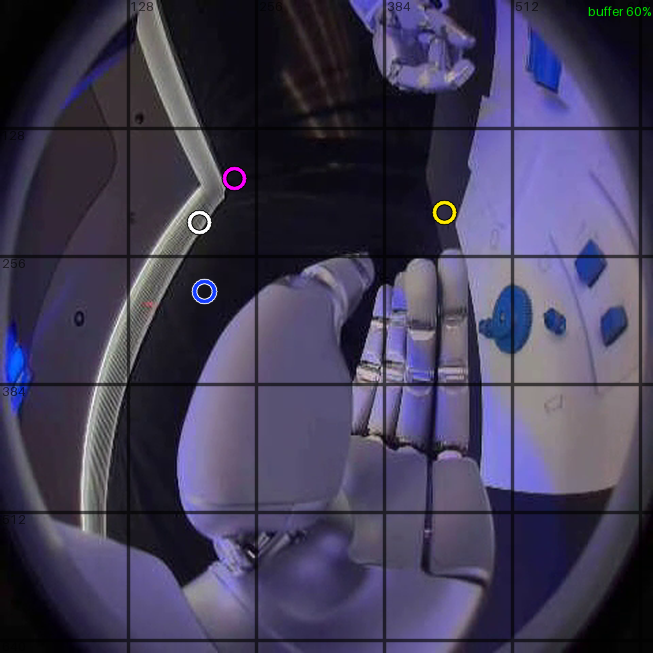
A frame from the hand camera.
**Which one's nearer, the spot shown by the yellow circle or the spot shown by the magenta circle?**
the spot shown by the yellow circle

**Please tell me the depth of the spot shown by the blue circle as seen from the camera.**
~95.7 centimetres

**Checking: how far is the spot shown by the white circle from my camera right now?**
~121.6 centimetres

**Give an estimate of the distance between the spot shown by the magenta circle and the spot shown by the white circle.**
~41.7 centimetres

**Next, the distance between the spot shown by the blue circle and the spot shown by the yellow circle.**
~119.5 centimetres

